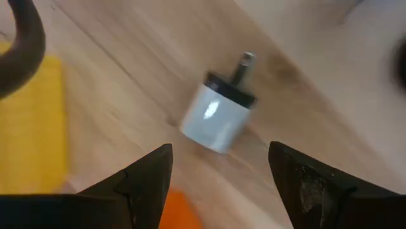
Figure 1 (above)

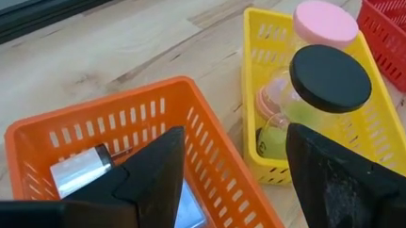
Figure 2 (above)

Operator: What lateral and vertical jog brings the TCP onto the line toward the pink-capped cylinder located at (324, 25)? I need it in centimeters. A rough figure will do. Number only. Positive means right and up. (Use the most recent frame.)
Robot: (6, 2)
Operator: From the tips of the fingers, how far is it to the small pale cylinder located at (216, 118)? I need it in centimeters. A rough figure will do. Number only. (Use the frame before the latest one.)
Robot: 2
